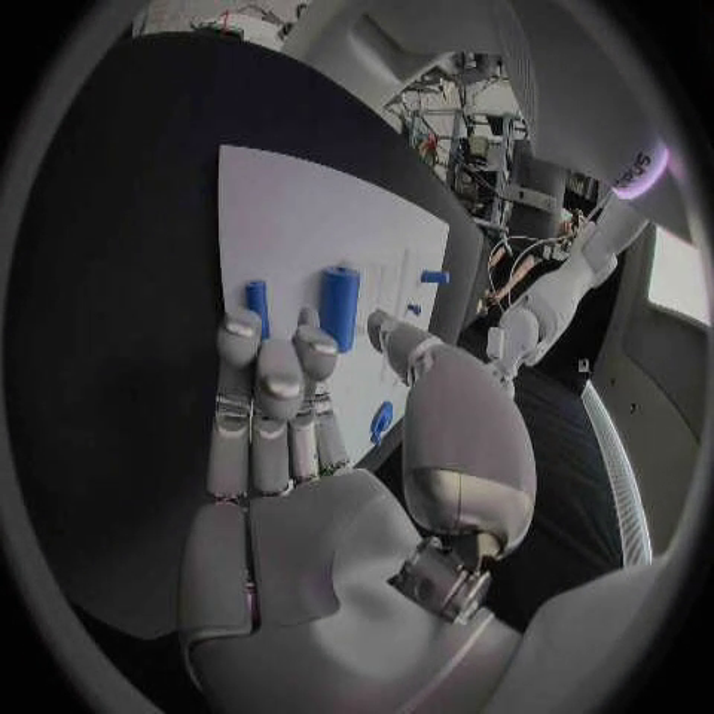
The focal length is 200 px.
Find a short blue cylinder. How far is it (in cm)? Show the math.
Pixel: (341, 286)
Opposite edges: (321, 307), (356, 310)
Span in the image = √((356 − 321)² + (310 − 307)²) = 35 px
Physical span ≈ 3.1 cm
Depth = focal length × physical span ÷ span in the image = 200 × 3.1 ÷ 35 = 17.7 cm
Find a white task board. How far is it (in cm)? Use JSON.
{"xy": [283, 222], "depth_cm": 12.7}
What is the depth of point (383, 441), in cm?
47.8
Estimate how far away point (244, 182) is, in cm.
9.7
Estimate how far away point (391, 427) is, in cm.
48.8
